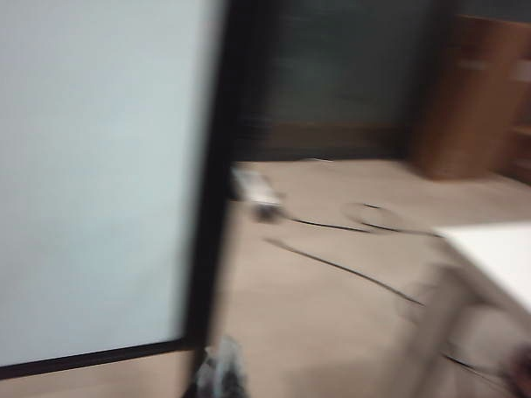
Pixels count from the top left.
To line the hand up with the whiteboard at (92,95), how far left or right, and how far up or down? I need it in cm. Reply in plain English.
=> To line the gripper up with the whiteboard at (92,95), it should move 10.3 centimetres to the left and 0.7 centimetres up.
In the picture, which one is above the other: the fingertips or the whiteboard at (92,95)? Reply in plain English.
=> In the picture, the whiteboard at (92,95) is above the fingertips.
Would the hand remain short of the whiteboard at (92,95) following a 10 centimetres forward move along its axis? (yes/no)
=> Yes
